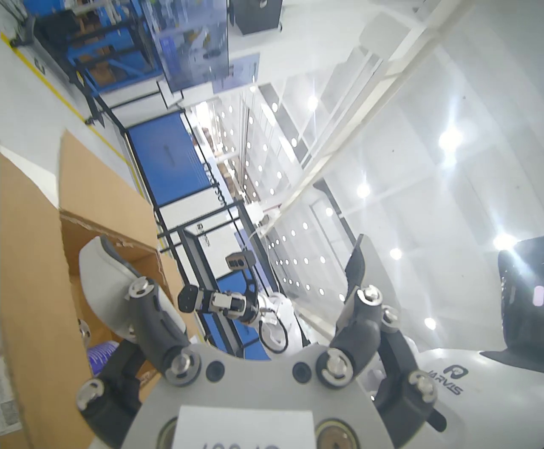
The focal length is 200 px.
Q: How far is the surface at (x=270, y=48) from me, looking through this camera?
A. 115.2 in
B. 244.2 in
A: A. 115.2 in
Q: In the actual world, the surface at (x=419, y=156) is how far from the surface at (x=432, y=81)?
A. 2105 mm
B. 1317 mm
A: B. 1317 mm
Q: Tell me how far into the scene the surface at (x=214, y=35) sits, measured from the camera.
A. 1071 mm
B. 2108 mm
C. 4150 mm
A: B. 2108 mm
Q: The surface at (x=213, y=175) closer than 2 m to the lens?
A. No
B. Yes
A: A. No
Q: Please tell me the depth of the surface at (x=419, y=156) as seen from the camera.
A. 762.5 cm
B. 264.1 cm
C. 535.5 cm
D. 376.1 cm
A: D. 376.1 cm
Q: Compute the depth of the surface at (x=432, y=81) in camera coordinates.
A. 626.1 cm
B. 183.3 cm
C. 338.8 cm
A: C. 338.8 cm
